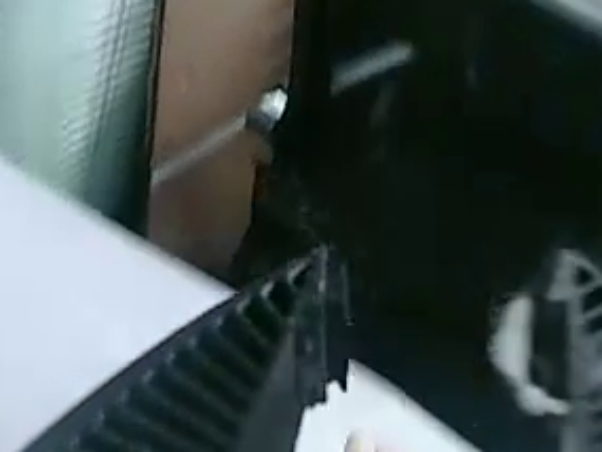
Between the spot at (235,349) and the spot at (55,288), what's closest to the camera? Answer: I'd say the spot at (235,349).
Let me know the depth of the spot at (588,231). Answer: Roughly 0.603 meters from the viewpoint.
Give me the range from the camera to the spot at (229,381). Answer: I'd say 0.108 meters.
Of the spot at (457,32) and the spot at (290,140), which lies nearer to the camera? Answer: Pretty sure it's the spot at (457,32).
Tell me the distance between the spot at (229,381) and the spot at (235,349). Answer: I'd say 0.006 meters.
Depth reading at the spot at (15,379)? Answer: About 0.443 meters.
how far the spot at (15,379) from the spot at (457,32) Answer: About 0.312 meters, straight-line.
